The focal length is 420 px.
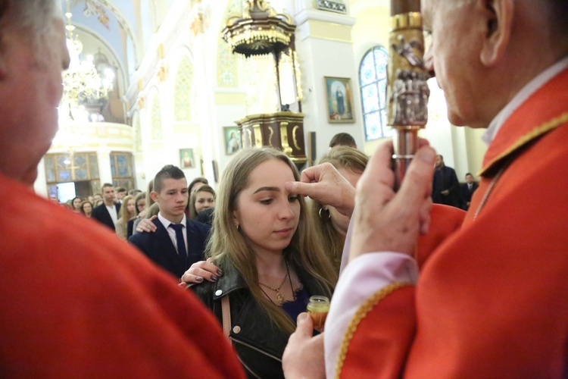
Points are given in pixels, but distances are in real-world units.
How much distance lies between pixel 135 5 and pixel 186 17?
7114 mm

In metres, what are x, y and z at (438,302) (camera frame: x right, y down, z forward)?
(0.23, 0.17, 0.63)

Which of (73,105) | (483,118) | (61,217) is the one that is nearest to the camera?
(61,217)

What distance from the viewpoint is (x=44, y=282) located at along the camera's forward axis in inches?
19.9

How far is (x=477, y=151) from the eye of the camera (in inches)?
361

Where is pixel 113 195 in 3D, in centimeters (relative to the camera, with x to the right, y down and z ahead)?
(-292, 10, 713)

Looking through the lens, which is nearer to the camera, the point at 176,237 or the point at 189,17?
the point at 176,237

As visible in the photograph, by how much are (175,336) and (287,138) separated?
6424mm

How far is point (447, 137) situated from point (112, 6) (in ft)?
52.5

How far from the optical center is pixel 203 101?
1038 cm

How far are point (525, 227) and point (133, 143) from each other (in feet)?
81.2

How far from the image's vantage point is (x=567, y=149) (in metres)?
0.64

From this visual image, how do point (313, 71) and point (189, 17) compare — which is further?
point (189, 17)

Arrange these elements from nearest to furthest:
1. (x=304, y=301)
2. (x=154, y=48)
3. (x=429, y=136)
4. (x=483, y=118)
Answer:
(x=483, y=118)
(x=304, y=301)
(x=429, y=136)
(x=154, y=48)

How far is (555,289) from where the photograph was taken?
585 mm

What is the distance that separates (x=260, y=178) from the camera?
6.32ft

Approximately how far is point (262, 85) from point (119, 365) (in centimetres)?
1374

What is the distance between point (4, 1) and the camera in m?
0.61

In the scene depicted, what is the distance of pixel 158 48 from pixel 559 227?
14.6 meters

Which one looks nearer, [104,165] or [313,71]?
[313,71]

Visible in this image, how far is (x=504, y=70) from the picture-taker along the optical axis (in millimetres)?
753

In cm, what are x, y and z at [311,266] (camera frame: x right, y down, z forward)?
(13, 37, 201)

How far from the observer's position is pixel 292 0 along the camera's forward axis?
287 inches
